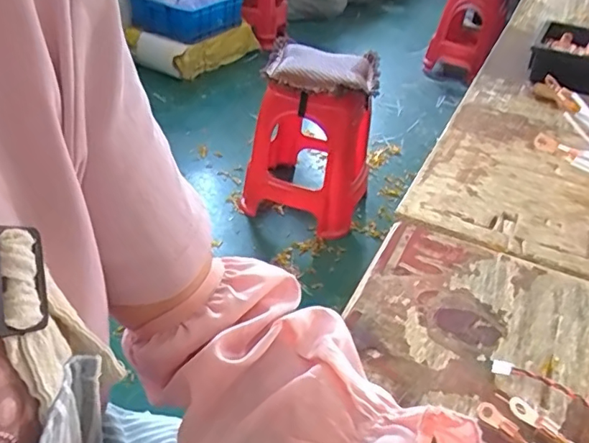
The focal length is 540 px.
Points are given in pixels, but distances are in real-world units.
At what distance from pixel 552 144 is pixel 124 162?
1.969 ft

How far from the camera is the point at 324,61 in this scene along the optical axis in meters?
1.778

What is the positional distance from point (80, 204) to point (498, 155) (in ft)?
1.938

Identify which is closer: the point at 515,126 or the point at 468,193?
the point at 468,193

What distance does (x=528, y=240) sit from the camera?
53.2 cm

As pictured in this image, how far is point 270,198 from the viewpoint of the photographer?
1.841 m

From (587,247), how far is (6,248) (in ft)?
1.709

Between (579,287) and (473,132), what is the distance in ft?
1.026

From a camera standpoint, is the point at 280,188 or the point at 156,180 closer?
the point at 156,180

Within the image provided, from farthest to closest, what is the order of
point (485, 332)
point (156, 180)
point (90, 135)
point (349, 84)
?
point (349, 84) → point (485, 332) → point (156, 180) → point (90, 135)

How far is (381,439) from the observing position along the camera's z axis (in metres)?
0.243

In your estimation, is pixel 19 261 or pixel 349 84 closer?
pixel 19 261

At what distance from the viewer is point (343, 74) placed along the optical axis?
67.59 inches

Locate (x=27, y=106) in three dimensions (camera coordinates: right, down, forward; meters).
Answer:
(-0.097, -0.042, 0.195)

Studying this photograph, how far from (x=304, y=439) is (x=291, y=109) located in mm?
1475

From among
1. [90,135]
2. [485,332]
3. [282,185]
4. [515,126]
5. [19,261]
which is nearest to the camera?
[19,261]

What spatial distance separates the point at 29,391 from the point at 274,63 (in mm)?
1603

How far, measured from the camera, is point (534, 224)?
55.6 centimetres

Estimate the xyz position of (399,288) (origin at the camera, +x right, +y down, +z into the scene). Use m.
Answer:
(0.088, 0.056, 0.451)

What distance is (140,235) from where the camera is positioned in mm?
258

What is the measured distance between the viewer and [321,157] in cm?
225.4

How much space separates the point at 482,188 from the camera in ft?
1.997

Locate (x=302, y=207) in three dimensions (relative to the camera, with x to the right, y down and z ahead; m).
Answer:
(0.027, -0.047, 1.788)
